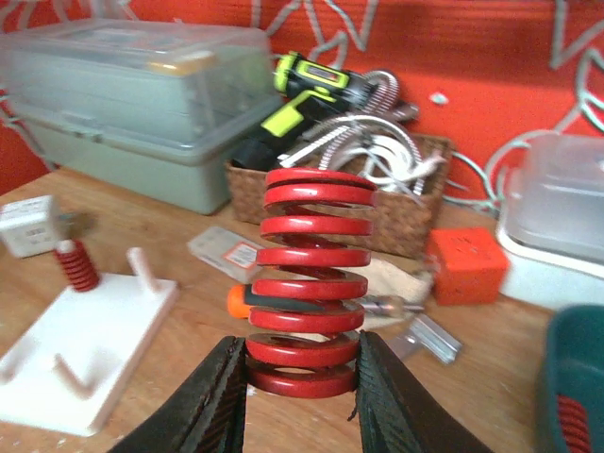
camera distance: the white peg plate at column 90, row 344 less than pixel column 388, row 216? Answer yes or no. Yes.
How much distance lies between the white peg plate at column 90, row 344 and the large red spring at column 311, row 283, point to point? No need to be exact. 34 cm.
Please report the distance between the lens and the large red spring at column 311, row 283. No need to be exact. 8 cm.
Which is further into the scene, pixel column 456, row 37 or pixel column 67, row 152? Pixel column 67, row 152.
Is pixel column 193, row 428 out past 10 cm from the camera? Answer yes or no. No.
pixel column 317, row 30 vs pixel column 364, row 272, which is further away Pixel column 317, row 30.
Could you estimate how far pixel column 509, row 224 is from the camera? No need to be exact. 35 cm.
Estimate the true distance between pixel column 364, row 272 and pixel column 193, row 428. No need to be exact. 35 cm.
